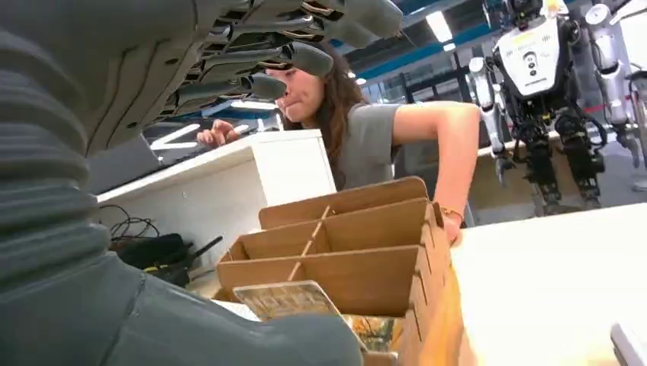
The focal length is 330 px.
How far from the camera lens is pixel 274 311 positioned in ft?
0.55

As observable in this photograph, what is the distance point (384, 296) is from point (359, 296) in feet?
0.06

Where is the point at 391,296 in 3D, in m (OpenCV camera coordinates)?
(0.047, 0.077, 0.229)

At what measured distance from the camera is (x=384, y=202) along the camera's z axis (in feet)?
0.93

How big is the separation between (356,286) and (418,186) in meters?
0.10

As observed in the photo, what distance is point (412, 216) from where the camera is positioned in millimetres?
256

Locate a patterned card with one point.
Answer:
(286, 300)

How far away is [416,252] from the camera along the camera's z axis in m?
0.21

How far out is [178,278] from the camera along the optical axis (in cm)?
48.5

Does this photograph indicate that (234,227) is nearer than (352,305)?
No

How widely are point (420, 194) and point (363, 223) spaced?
52 millimetres

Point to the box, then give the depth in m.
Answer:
(343, 260), 0.234 m

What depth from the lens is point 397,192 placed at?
27.7 cm

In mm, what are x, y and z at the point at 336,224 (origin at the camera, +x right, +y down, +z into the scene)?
(12, 33, 280)

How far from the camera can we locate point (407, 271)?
0.721 feet

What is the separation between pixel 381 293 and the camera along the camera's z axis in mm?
232

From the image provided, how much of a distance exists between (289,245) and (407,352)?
155mm
